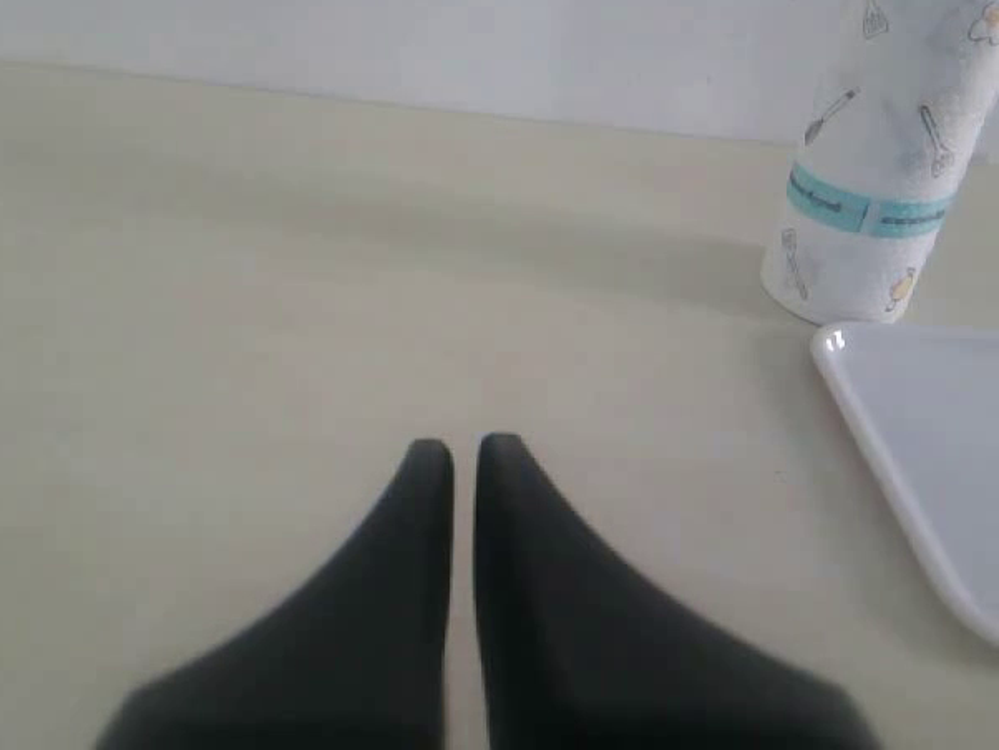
The end effector points straight at the roll at pixel (893, 136) after shifting 0.200 m right and 0.014 m up.
Moving straight along its axis, the tool tip reaches the level of the roll at pixel (893, 136) after 0.292 m.
